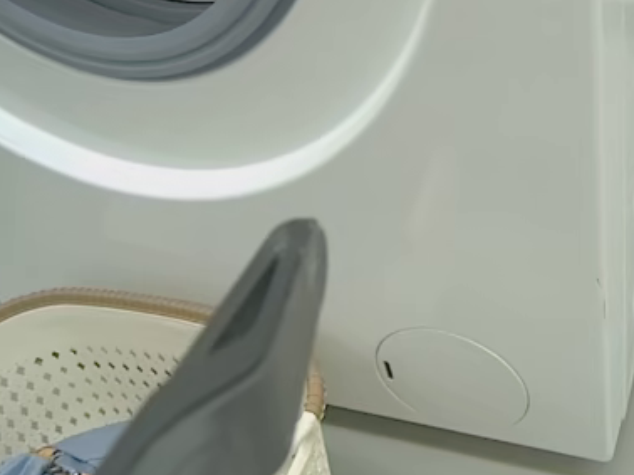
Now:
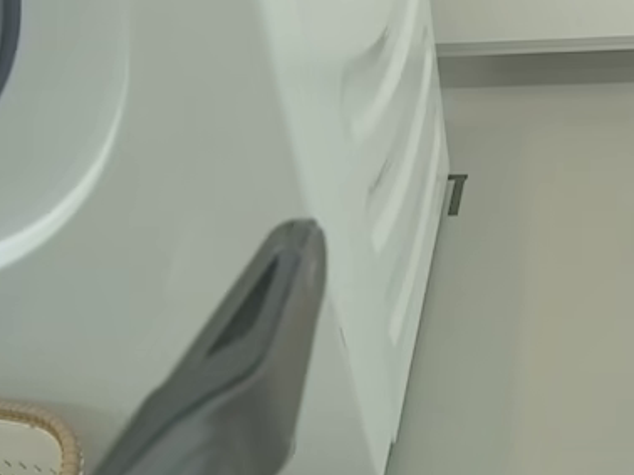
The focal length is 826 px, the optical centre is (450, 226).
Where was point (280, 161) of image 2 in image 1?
[580, 106]
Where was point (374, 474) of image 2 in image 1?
[605, 450]
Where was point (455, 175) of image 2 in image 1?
out of view
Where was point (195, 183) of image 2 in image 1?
[478, 124]
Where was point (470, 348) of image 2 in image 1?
out of view
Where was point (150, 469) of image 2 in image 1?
on the gripper
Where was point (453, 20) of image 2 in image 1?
out of view
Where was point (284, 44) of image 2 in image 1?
out of view
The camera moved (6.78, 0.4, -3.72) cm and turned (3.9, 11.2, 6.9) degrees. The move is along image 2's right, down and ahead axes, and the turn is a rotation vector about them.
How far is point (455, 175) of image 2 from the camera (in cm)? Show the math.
Match in image 1: out of view, so can't triangulate
Depth by eye ≈ 101.3 cm
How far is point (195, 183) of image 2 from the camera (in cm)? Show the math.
Match in image 1: (478, 124)
Lens distortion: small
Corrected for the turn = (478, 124) rotated by (-3.9, -11.2, -6.9) degrees = (307, 187)
Shift in x = 307 − 195 = 112 px
Pixels from centre = 307 − 450 = -143 px
Depth = (focal length × move right − pixels from centre × move ahead) / shift = (826 × 6.78 − (-143) × (-3.72)) / 112 = (5600.28 − 531.96) / 112 = 5068.32 / 112 = 45.3 cm
